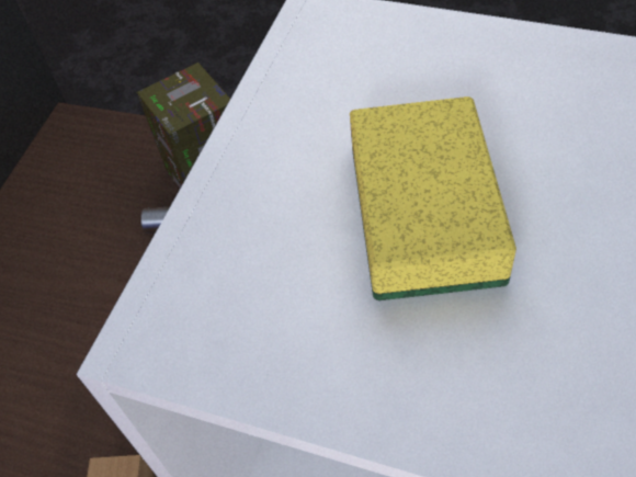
[INFO] the sponge at pixel (x=429, y=200) distance to camera (millimeters): 356
[INFO] distance from the spot at (x=534, y=41) to the spot at (x=86, y=89) (millimeters): 1748
[INFO] estimated 3D distance, the spot at (x=334, y=463) to the spot at (x=149, y=469) (millimeters): 153
[INFO] estimated 3D distance, the sponge at pixel (x=429, y=200) to the spot at (x=137, y=125) (millimeters): 606
